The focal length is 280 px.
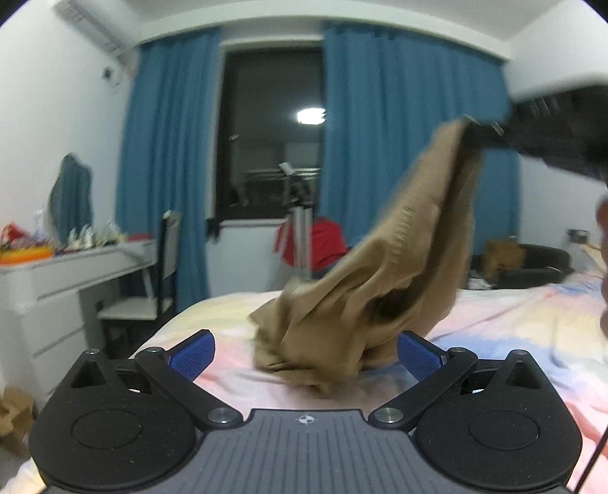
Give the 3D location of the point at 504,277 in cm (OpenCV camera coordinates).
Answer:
(100.3, 5.3, 119.2)

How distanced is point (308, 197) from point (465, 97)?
5.017ft

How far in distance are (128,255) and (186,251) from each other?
16.80 inches

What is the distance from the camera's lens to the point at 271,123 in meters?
1.87

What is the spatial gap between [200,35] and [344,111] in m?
1.30

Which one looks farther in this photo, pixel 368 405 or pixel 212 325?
pixel 212 325

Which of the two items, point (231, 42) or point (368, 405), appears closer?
point (368, 405)

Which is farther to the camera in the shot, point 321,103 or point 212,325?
point 321,103

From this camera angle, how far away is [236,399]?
0.32 meters

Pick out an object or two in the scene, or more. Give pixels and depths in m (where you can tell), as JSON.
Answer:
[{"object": "white desk", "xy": [76, 266], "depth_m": 0.907}, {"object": "dark window", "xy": [272, 137]}, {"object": "red cloth", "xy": [327, 243], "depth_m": 1.483}, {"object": "tan garment", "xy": [384, 266]}, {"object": "chair", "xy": [140, 307], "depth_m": 1.384}]

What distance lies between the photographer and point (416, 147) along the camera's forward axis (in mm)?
1684

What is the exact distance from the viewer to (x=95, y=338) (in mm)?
1384

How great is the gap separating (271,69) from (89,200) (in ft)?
5.26

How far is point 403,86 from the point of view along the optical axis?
5.341ft

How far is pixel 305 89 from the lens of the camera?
1.81m

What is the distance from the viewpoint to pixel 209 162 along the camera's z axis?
5.754ft

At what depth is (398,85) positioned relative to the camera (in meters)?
1.64

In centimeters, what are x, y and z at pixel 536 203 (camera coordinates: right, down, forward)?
(169.9, -47.7, 156.1)
